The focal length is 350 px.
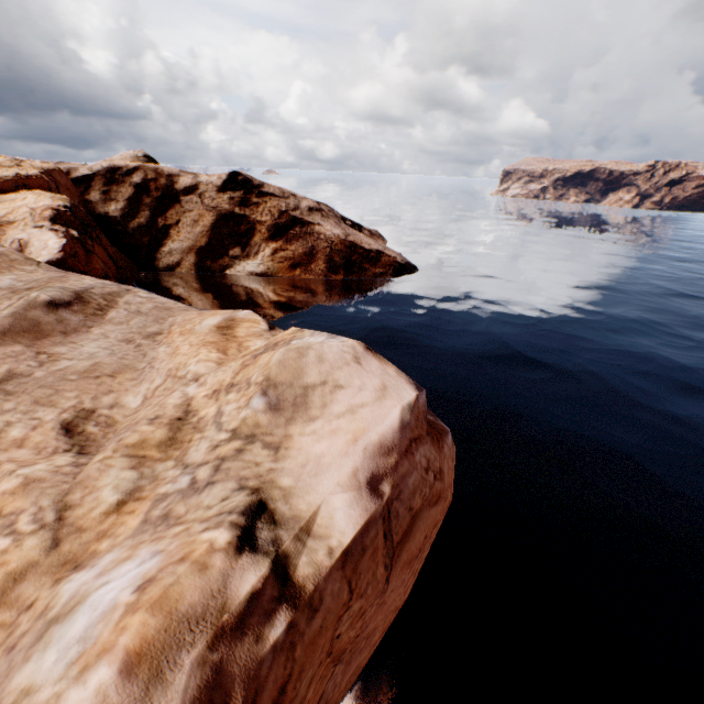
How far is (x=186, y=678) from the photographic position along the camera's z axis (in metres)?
2.65

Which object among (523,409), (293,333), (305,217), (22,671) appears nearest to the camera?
(22,671)

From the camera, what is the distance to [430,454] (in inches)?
228

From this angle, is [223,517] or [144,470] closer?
[223,517]

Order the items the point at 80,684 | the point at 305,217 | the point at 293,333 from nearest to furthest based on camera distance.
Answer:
the point at 80,684 → the point at 293,333 → the point at 305,217

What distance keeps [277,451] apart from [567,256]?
5835 centimetres

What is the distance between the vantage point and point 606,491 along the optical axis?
13812mm

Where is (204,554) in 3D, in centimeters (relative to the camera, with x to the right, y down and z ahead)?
(-144, 198, 343)

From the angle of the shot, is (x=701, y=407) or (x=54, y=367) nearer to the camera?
(x=54, y=367)

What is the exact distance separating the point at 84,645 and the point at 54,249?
91.4 ft

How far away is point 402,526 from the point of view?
521 cm

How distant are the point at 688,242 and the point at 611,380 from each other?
69.5 metres

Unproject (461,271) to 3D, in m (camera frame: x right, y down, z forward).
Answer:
(12.99, -9.60, 41.78)

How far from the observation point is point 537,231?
70.9 metres

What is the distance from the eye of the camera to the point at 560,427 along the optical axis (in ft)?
56.2

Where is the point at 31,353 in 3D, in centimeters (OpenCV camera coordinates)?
(-701, 4, 770)

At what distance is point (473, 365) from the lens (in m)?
22.1

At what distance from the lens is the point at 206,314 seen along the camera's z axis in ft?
30.9

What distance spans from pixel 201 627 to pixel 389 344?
21801mm

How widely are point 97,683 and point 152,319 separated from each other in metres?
8.23

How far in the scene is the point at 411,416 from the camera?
568cm

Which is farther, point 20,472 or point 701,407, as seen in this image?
point 701,407

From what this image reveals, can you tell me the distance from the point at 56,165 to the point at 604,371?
171ft
